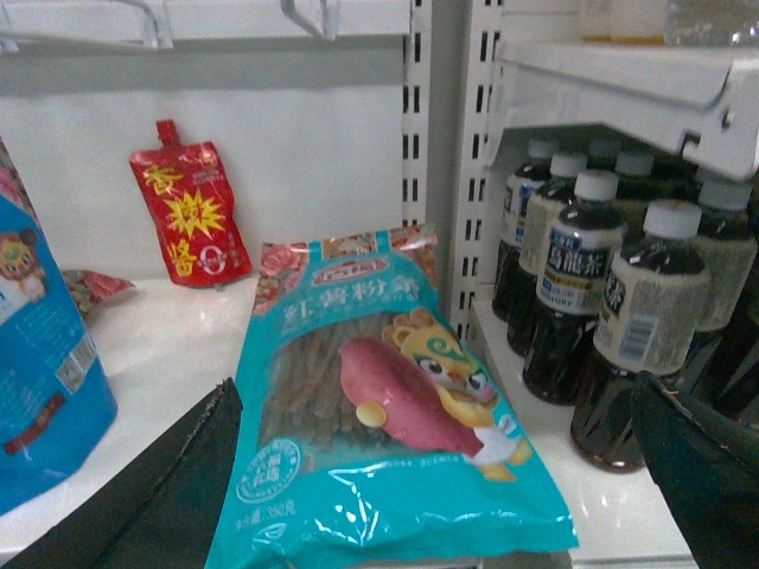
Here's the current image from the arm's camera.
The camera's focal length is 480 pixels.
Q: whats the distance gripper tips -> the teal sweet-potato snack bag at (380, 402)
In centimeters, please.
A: 21.2
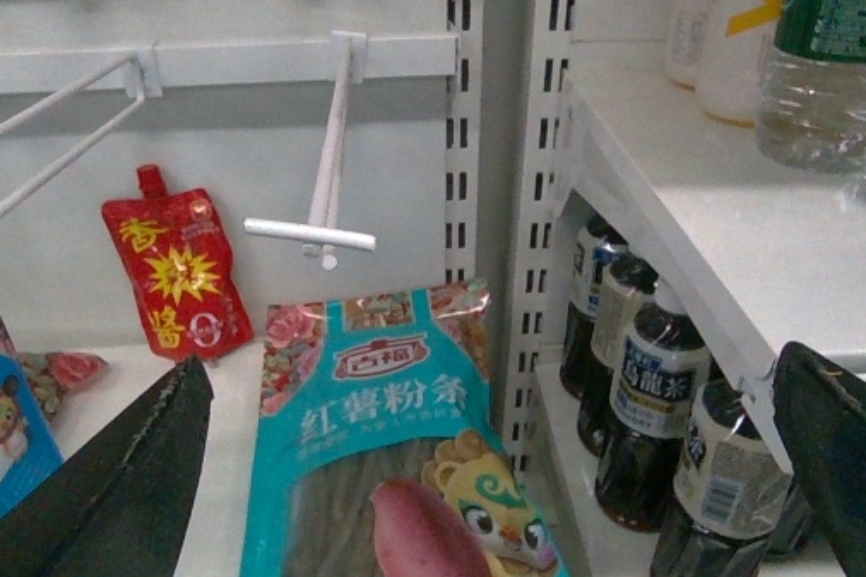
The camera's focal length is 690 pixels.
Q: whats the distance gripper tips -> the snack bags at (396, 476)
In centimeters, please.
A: 36.3
